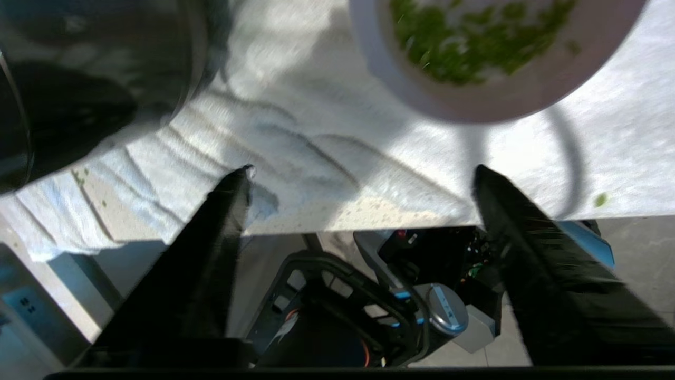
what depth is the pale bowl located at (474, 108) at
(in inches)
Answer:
7.1 in
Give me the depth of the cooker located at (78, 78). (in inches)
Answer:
5.8 in
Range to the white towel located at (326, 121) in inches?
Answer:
9.8 in
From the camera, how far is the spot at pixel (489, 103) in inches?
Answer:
7.1 in
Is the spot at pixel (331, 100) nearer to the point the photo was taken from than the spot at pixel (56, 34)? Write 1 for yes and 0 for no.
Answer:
0
